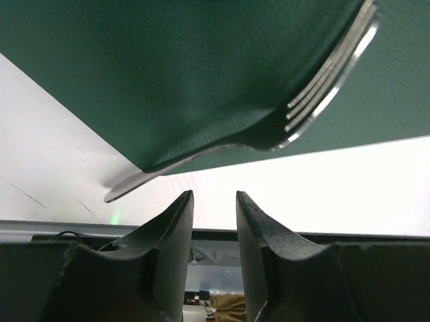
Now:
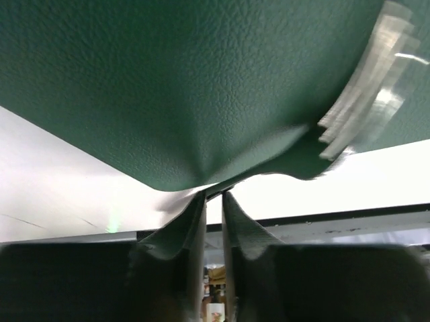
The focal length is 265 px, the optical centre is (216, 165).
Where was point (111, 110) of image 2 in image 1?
[92, 68]
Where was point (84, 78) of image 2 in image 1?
[66, 30]
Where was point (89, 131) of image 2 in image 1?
[76, 91]
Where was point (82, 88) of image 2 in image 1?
[66, 41]
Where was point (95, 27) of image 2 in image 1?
out of view
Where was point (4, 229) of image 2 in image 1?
[12, 204]
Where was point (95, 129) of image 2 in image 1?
[81, 88]
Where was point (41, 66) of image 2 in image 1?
[31, 13]
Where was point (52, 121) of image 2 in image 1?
[44, 75]
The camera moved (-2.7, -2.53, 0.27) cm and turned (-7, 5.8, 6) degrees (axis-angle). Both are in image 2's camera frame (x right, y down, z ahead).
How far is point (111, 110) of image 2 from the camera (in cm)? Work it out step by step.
Same point in image 1: (92, 68)
Lens distortion: small
With the camera's turn undone = (92, 68) rotated by (7, -5.8, -6) degrees = (37, 39)
Shift in x = 37 - 111 = -74 px
Pixels from centre = 37 - 216 = -179 px
Depth = (focal length * move right - pixels from centre * move ahead) / shift = (265 * (-2.7) - (-179) * 0.27) / (-74) = (-715.5 - (-48.33)) / (-74) = -667.17 / (-74) = 9.0 cm
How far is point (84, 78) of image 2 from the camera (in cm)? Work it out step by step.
Same point in image 1: (66, 30)
Lens distortion: small
With the camera's turn undone = (66, 30) rotated by (7, -5.8, -6) degrees = (-2, -5)
Shift in x = -2 - 84 = -86 px
Pixels from centre = -2 - 216 = -218 px
Depth = (focal length * move right - pixels from centre * move ahead) / shift = (265 * (-2.7) - (-218) * 0.27) / (-86) = (-715.5 - (-58.86)) / (-86) = -656.64 / (-86) = 7.6 cm
